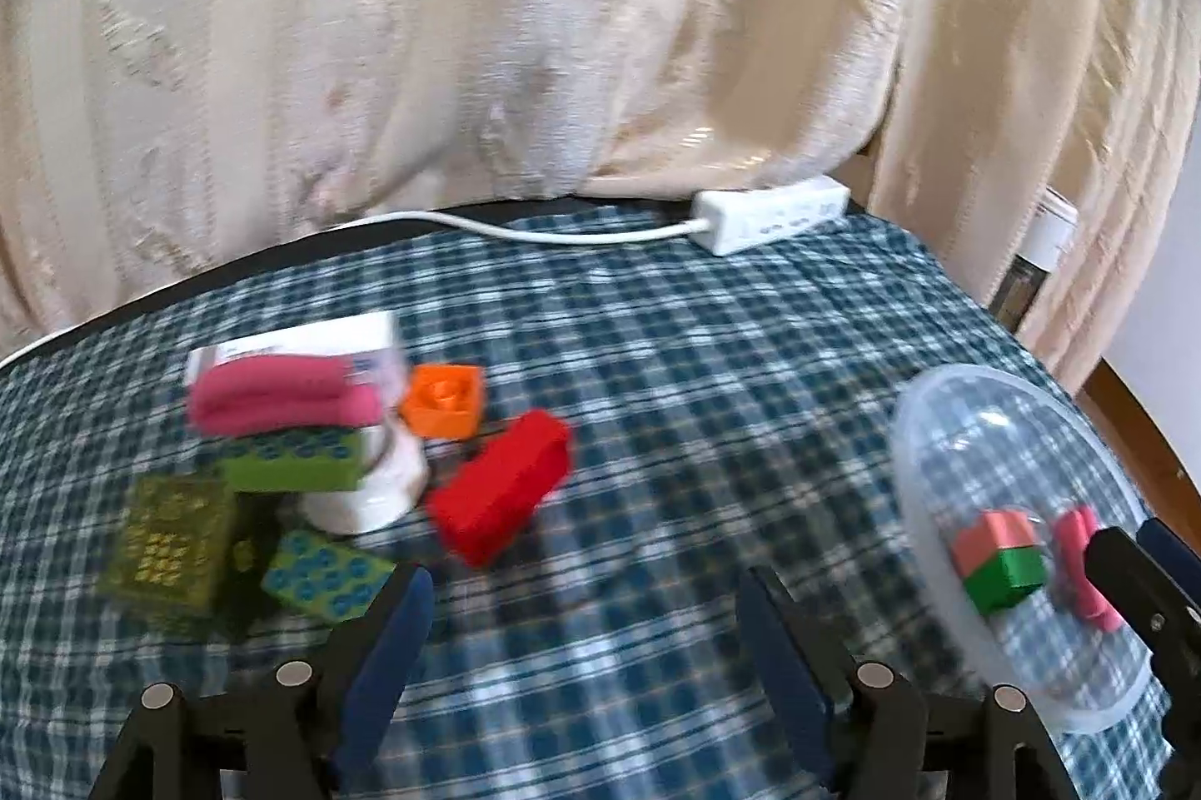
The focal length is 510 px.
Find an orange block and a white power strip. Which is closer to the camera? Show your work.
Orange block: pixel (447, 399), depth ~ 22.9 cm
White power strip: pixel (772, 216), depth ~ 37.1 cm
Comparison: 22.9 < 37.1
Closer to the camera: orange block
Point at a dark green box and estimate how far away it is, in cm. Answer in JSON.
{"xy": [172, 553], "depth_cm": 15.3}
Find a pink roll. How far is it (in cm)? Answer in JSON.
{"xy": [285, 395], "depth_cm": 17.4}
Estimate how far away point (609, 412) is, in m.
0.256
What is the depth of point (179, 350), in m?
0.283
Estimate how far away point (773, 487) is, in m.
0.228
